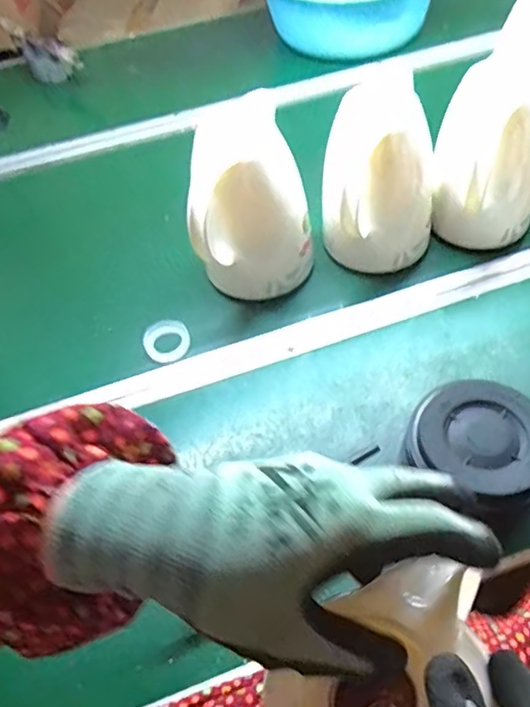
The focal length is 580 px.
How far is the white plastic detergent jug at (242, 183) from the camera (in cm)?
71.9
